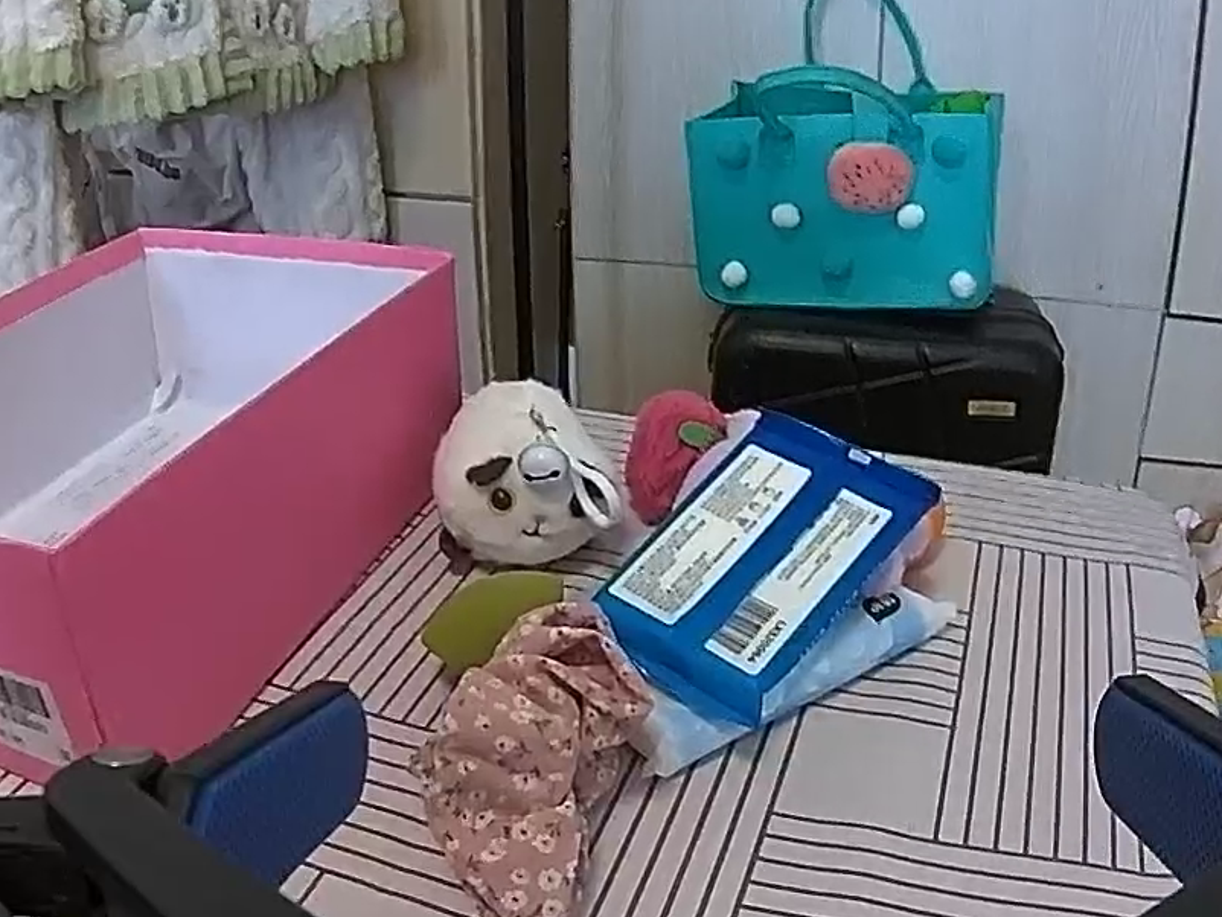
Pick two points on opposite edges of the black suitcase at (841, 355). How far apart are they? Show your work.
True span ≈ 34.0 cm
Edge pixels: (710, 337), (1064, 387)
Span in pixels = sqrt((1064 - 710)^2 + (387 - 337)^2) = 358 px
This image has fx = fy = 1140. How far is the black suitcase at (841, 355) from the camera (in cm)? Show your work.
Depth = focal length * true span / span in pixels = 1140 * 34.0 / 358 = 108.3 cm
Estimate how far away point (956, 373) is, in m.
1.039
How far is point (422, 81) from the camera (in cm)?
133.7
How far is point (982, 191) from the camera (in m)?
1.012
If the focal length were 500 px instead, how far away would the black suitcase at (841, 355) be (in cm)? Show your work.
Depth = focal length * true span / span in pixels = 500 * 34.0 / 358 = 47.5 cm
